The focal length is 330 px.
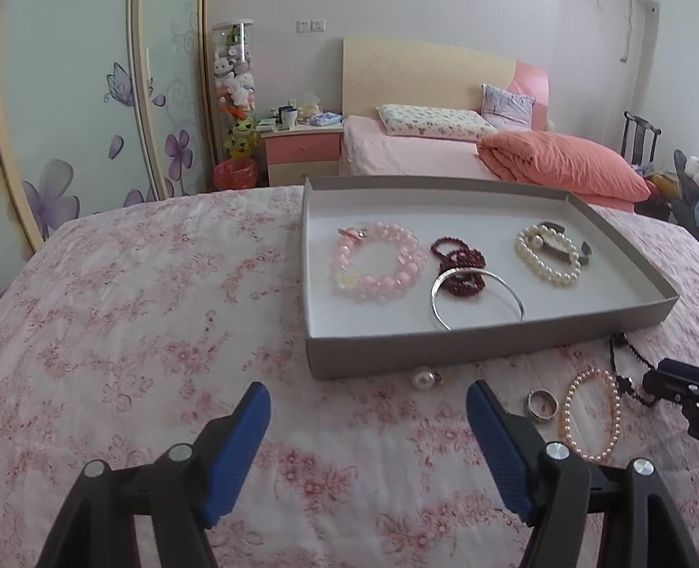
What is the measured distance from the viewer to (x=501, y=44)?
1643 millimetres

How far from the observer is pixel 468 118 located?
172.1 cm

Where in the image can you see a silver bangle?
(477,297)

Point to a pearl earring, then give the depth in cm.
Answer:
(424,379), 17.2 cm

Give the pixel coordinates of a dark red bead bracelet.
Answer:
(458, 260)

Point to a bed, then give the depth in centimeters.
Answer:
[451, 149], 148.6 centimeters

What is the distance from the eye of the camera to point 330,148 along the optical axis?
178.6 cm

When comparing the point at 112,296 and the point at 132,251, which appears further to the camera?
the point at 132,251

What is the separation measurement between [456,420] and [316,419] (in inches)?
2.94

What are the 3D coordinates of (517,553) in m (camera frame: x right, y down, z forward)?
(0.076, 0.123, 0.096)

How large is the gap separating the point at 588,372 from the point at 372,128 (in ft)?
5.940

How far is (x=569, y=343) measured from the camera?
189mm

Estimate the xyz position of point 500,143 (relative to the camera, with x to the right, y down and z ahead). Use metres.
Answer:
(0.652, -0.630, 1.238)

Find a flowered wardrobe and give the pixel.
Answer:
[50, 117]

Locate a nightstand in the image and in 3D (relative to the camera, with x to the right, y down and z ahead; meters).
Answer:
(299, 152), at (-0.301, -0.768, 1.794)

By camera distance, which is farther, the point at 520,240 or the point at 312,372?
the point at 520,240

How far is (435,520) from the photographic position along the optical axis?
0.378 ft

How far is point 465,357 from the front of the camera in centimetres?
17.8

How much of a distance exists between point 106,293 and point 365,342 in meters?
0.239

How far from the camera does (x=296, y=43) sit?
1641 mm

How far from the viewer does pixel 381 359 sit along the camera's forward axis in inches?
6.65

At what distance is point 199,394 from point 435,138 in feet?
5.820

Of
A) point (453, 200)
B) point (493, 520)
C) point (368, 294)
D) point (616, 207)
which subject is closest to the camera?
point (493, 520)
